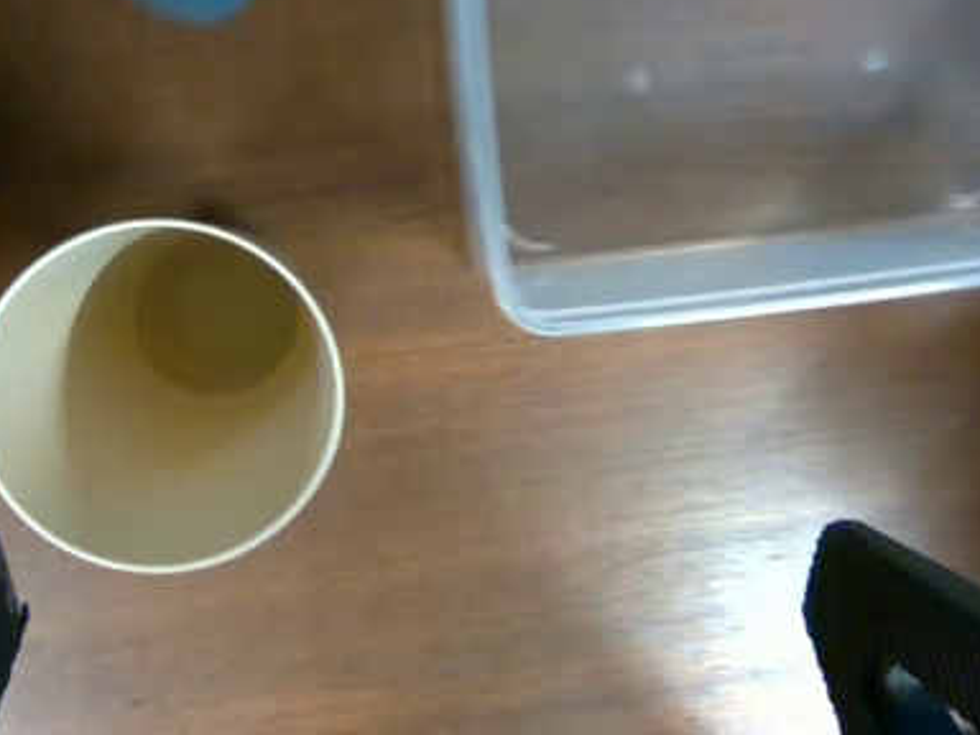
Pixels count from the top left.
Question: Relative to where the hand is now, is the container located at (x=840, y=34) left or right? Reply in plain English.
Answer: In this image, the container located at (x=840, y=34) sits on the gripper's right.

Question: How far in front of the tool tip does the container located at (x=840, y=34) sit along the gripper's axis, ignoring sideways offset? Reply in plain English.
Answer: Counting only the direction the gripper points, the container located at (x=840, y=34) is ahead of the jaw tips by 33.7cm.

